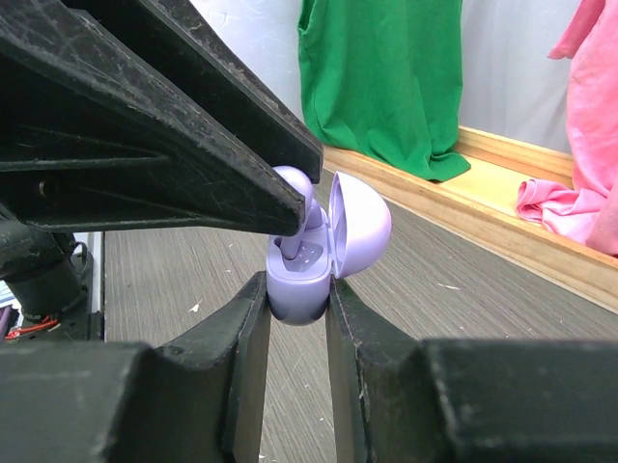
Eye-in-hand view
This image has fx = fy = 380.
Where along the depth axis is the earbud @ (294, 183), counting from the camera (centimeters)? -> ~10.1 centimeters
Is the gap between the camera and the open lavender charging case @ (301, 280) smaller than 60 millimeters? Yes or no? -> no
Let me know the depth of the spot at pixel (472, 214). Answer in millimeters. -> ~479 millimeters
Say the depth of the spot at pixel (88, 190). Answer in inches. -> ~4.2 inches
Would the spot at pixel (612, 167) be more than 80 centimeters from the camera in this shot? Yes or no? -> no
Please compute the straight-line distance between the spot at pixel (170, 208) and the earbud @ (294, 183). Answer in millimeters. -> ~36 millimeters
